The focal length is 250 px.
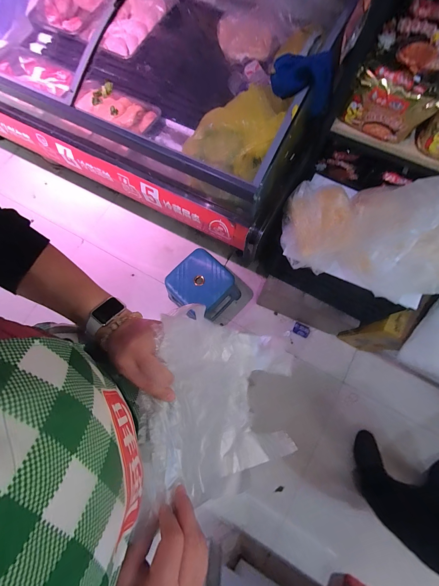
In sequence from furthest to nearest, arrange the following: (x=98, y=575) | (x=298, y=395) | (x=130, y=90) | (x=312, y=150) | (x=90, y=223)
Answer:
(x=90, y=223), (x=298, y=395), (x=130, y=90), (x=312, y=150), (x=98, y=575)

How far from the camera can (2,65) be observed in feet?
3.180

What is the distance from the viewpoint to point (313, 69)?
595 mm

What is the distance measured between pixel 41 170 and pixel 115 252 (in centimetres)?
81.6

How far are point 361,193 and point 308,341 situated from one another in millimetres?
735

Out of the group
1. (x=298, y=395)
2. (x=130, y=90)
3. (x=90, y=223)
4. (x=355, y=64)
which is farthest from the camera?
(x=90, y=223)

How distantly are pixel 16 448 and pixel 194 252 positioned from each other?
1.028 meters

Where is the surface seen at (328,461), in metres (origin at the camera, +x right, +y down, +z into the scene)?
(0.493, 0.757, 1.136)

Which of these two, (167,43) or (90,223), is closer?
(167,43)

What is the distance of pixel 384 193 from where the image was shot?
72.0 centimetres

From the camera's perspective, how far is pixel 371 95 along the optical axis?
0.613m

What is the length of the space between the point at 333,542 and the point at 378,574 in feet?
0.637

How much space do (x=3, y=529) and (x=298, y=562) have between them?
143.8cm

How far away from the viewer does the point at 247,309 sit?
130.3cm

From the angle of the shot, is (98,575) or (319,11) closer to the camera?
(98,575)

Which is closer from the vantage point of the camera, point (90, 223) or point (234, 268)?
point (234, 268)

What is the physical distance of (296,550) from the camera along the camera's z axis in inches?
41.70

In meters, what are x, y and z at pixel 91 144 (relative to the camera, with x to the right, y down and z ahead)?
(-0.454, -0.528, 0.898)

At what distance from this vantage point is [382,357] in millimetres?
1179

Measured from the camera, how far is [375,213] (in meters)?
0.708

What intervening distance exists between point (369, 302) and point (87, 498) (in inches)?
36.53

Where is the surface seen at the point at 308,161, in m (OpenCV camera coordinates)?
(0.285, -0.419, 0.803)

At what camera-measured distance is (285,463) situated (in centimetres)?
116.9
